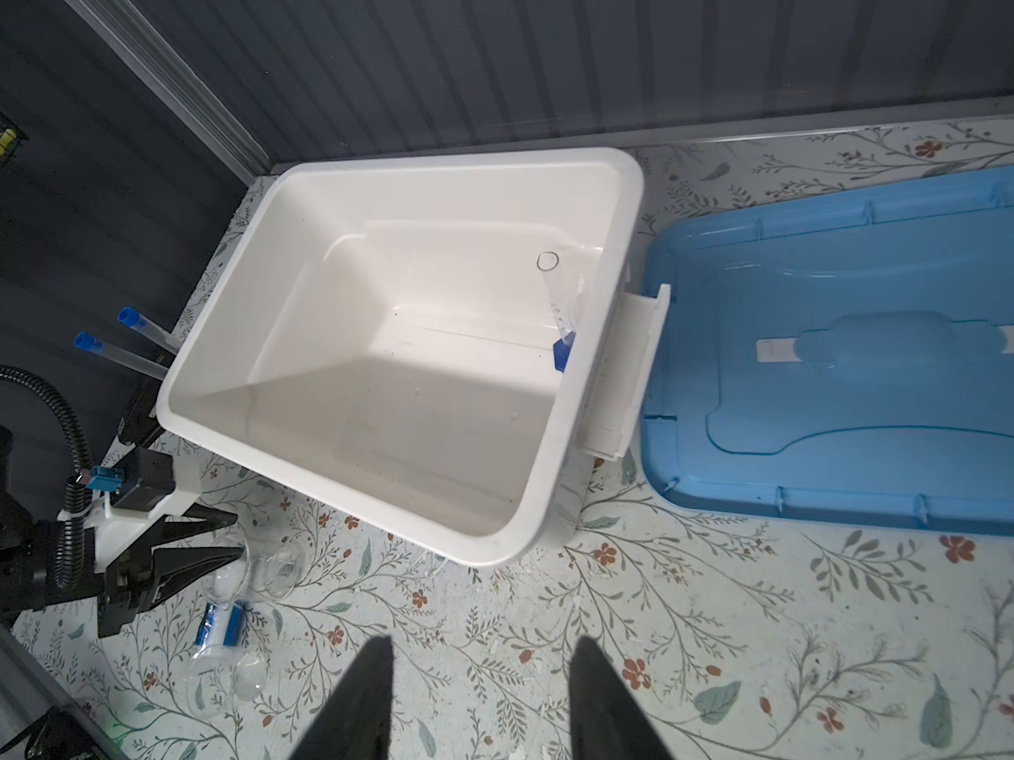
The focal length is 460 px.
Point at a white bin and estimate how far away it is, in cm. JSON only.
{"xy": [365, 376], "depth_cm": 51.1}
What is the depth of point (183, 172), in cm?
72.6
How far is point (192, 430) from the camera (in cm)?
32.6
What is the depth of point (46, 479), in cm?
63.6
